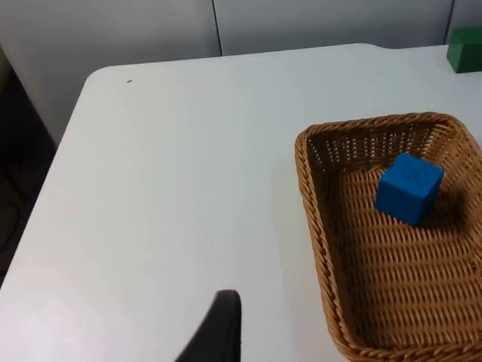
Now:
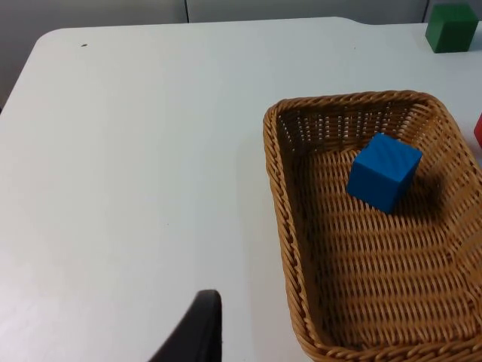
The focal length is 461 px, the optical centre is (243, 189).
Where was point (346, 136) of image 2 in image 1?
[372, 156]
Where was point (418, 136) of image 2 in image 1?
[441, 153]
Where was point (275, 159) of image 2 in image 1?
[307, 180]
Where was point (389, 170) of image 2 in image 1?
[413, 187]
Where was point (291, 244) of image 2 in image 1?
[324, 257]
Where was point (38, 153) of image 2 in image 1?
[94, 181]
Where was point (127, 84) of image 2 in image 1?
[169, 116]
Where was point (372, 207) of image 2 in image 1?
[400, 221]
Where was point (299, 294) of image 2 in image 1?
[333, 301]
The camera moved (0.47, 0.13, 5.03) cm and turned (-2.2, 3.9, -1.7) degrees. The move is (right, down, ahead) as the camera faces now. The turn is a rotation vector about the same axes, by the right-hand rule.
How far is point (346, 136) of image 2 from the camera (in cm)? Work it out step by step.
Same point in image 1: (372, 156)
Lens distortion: small
Without the rotation = (372, 156) rotated by (2.2, -3.9, 1.7) degrees = (340, 142)
Shift in x = 340 - 346 = -6 px, too small to triangulate
Depth ~ 54.1 cm
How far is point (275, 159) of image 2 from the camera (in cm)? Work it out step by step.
Same point in image 1: (307, 180)
Lens distortion: small
Without the rotation = (307, 180) rotated by (2.2, -3.9, 1.7) degrees = (276, 164)
Shift in y = 164 - 159 = 5 px, too small to triangulate
Depth ~ 45.8 cm
